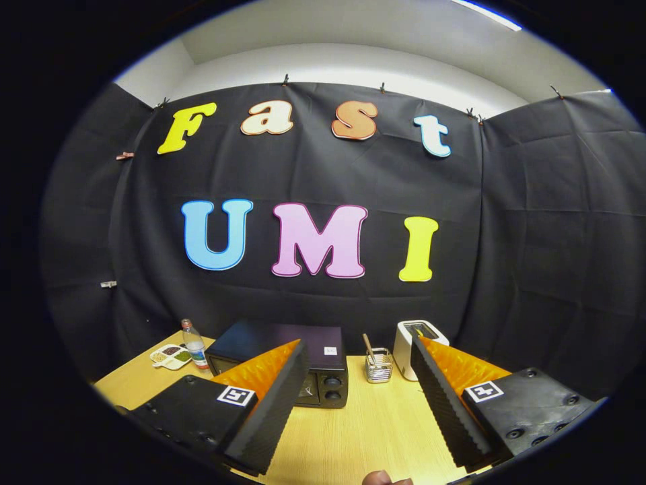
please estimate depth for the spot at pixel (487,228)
Around 103.4 cm
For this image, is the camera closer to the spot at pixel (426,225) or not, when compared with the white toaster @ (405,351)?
No
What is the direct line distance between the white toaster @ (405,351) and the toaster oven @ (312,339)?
Around 29.0 cm
